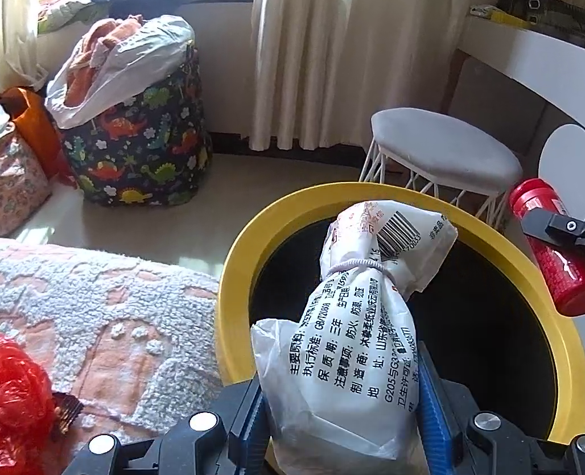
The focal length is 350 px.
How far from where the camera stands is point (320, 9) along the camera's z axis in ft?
2.99

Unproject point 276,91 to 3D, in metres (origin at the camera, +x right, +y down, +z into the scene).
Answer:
(-0.063, -0.492, 1.109)

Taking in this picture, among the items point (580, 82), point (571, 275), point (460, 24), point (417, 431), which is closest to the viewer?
point (417, 431)

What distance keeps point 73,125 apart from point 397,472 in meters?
1.06

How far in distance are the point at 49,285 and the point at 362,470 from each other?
0.26 metres

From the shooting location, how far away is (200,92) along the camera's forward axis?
1.12 meters

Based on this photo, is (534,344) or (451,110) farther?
(451,110)

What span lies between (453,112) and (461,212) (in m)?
1.05

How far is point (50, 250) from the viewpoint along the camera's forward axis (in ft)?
0.89

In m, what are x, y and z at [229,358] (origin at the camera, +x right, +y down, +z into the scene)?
(-0.030, 0.054, 0.150)

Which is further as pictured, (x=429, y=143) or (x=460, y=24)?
(x=460, y=24)

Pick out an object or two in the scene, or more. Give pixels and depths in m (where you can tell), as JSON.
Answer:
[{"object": "red tube", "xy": [561, 257], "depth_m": 0.139}, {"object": "crumpled red plastic bag", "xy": [0, 422]}, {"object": "pink-and-white blanket", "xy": [74, 309], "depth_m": 0.217}, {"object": "yellow-rimmed bin", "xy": [567, 360], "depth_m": 0.187}, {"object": "tied white plastic bag", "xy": [347, 366], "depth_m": 0.095}]

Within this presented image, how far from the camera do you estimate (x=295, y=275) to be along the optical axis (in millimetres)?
253

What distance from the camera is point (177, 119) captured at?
985 millimetres

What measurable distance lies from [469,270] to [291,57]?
0.95 m

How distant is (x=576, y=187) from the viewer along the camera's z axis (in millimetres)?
446

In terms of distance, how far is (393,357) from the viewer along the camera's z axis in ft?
0.32

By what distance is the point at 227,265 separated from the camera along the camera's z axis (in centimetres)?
19.3
